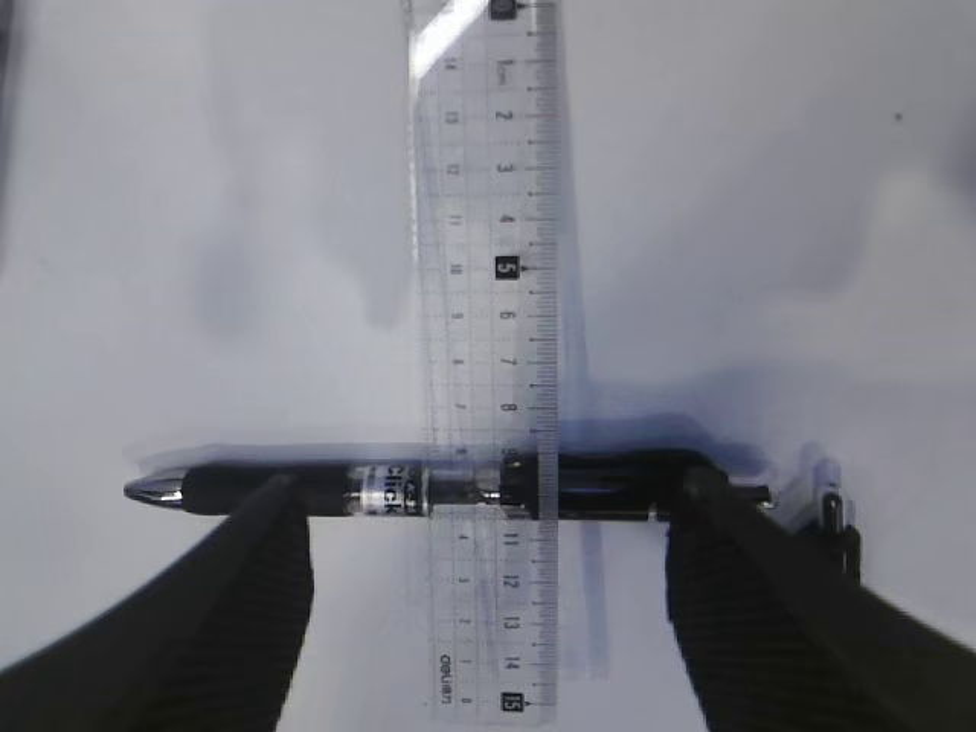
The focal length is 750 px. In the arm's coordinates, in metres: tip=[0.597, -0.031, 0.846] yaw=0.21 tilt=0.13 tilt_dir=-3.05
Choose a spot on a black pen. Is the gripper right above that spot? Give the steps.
Black pen: pixel (444, 487)
Spot straight below the gripper: (506, 374)
Offset right in the picture: about -0.013 m
Offset up in the picture: about -0.028 m
Picture right, in the arm's axes = (cos(yaw), sin(yaw)) = (cos(0.21), sin(0.21)) = (0.978, 0.208)
Picture up, in the arm's axes = (-sin(yaw), cos(yaw)) = (-0.208, 0.978)
Move = offset right * picture right + offset up * picture up = -0.013 * (0.978, 0.208) + (-0.028) * (-0.208, 0.978) = (-0.007, -0.030) m
Target = tip + move = (0.597, -0.031) + (-0.007, -0.030) = (0.590, -0.061) m
Length of the move = sqrt((-0.007)^2 + (-0.030)^2) = 0.031 m
Lined up (within 0.02 m)? 0.031 >= 0.02, so no
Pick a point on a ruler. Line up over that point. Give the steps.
Ruler: pixel (484, 304)
Spot straight below the gripper: (506, 374)
Offset right in the picture: about -0.005 m
Offset up in the picture: about 0.015 m
Picture right, in the arm's axes = (cos(yaw), sin(yaw)) = (cos(0.21), sin(0.21)) = (0.978, 0.208)
Picture up, in the arm's axes = (-sin(yaw), cos(yaw)) = (-0.208, 0.978)
Move = offset right * picture right + offset up * picture up = -0.005 * (0.978, 0.208) + 0.015 * (-0.208, 0.978) = (-0.008, 0.014) m
Target = tip + move = (0.597, -0.031) + (-0.008, 0.014) = (0.589, -0.017) m
Length of the move = sqrt((-0.008)^2 + 0.014^2) = 0.016 m
Lined up already (within 0.02 m)? 0.016 < 0.02, so yes
